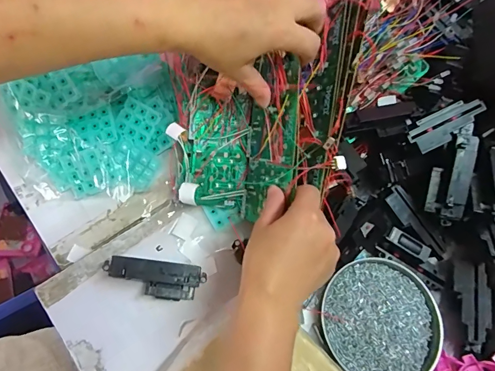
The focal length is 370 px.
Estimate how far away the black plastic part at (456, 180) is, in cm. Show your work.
Edge pixels: (469, 123), (446, 225)
Physical size ≈ 11.7 cm
Size in pixels = √((469 − 446)² + (225 − 123)²) = 105 px
Distance = focal length × physical size ÷ size in pixels = 370 × 11.7 ÷ 105 = 41.2 cm
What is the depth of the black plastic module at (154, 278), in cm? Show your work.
Edge pixels: (102, 269), (205, 281)
Physical size ≈ 11.3 cm
Size in pixels = √((205 − 102)² + (281 − 269)²) = 104 px
Distance = focal length × physical size ÷ size in pixels = 370 × 11.3 ÷ 104 = 40.2 cm
